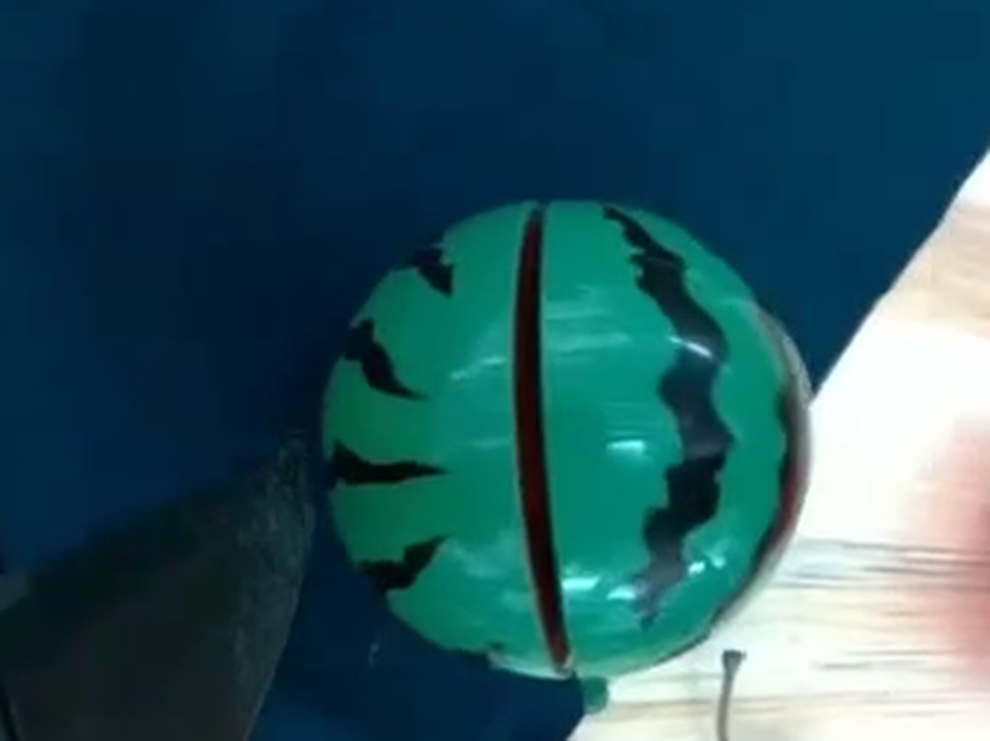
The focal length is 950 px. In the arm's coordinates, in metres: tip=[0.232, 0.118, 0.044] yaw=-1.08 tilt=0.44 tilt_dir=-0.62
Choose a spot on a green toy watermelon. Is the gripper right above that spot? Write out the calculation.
Green toy watermelon: pixel (566, 408)
Spot straight below the gripper: (654, 479)
Error right in the image ≈ -0.012 m
Error up in the image ≈ 0.010 m
Image right, in the arm's axes = (cos(yaw), sin(yaw)) = (cos(-1.08), sin(-1.08)) = (0.471, -0.882)
Image up, in the arm's axes = (-sin(yaw), cos(yaw)) = (0.882, 0.471)
Move = error right × image right + error up × image up = -0.012 × (0.471, -0.882) + 0.010 × (0.882, 0.471) = (0.003, 0.015) m
New position = tip + move = (0.232, 0.118) + (0.003, 0.015) = (0.235, 0.133) m
Length of the move = √(0.003² + 0.015²) = 0.015 m
Lined up (within 0.02 m)? 0.015 < 0.02, so yes
